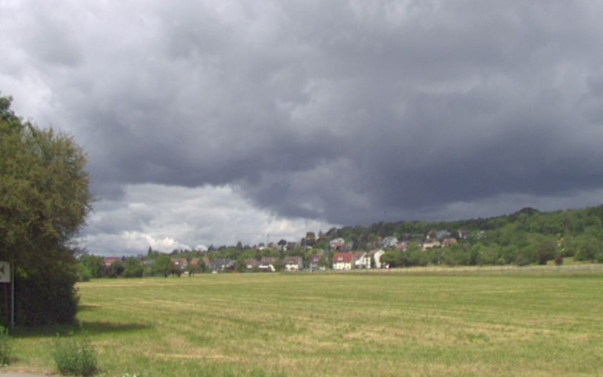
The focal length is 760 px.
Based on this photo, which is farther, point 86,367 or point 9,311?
point 9,311

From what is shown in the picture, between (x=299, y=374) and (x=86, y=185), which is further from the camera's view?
(x=86, y=185)

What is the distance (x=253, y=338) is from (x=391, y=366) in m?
12.1

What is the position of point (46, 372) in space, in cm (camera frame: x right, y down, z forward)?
(-420, 294, 1209)

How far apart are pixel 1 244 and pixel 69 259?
246 cm

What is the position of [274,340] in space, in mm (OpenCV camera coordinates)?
(-879, 4726, 24103)

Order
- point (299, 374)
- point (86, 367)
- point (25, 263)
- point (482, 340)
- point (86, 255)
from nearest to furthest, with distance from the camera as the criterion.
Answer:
point (86, 367) < point (299, 374) < point (482, 340) < point (25, 263) < point (86, 255)

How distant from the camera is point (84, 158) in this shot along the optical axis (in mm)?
27314

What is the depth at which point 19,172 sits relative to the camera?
24526 mm

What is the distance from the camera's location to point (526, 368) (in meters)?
12.8

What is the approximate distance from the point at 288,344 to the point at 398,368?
31.6 ft

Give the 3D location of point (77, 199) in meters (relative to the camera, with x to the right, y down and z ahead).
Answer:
(-8.25, 0.40, 27.62)

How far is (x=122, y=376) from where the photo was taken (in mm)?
11074

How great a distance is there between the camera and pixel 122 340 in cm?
2423

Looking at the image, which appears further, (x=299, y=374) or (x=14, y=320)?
(x=14, y=320)

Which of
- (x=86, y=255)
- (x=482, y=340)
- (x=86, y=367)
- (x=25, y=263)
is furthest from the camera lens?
(x=86, y=255)

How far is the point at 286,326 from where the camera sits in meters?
30.6

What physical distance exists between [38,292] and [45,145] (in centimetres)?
502

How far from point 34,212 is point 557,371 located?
691 inches

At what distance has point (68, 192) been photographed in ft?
84.7

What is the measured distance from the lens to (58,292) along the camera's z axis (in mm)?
26941

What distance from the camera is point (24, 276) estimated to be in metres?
26.4

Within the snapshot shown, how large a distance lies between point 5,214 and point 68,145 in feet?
11.1
